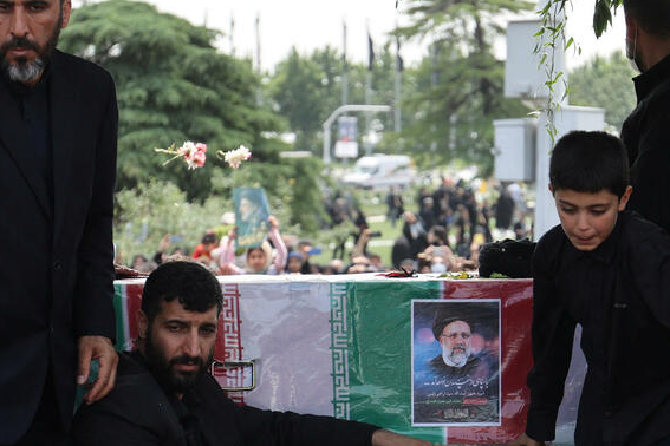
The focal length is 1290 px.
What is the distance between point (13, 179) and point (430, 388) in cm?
164

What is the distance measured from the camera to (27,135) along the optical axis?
10.9 ft

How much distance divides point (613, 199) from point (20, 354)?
165 centimetres

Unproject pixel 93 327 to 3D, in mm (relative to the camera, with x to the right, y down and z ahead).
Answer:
(-647, 281, 3474)

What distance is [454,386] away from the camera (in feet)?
14.0

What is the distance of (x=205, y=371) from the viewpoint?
3.75 meters

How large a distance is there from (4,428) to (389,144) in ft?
128

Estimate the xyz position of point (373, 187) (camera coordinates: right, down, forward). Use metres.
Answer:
(1.85, -1.71, 60.99)

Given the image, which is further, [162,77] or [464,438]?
[162,77]

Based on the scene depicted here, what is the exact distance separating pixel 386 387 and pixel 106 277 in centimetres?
117

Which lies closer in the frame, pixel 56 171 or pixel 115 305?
pixel 56 171

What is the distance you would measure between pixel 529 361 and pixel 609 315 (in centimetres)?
70

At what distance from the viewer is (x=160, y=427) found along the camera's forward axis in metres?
3.50

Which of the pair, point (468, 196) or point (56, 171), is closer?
point (56, 171)

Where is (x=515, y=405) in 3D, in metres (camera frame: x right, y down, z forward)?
(0.60, 0.61, 4.27)

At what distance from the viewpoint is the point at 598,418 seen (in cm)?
367

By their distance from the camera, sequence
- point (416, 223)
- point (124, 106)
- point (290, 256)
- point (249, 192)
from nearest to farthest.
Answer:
point (249, 192)
point (290, 256)
point (416, 223)
point (124, 106)

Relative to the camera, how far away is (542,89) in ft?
26.8

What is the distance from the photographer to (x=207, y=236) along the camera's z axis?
50.8 ft

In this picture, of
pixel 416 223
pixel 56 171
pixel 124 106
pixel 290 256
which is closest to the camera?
pixel 56 171

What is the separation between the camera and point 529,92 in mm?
9033

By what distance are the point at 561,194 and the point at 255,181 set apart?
79.0 feet

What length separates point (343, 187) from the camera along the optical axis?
53.4m
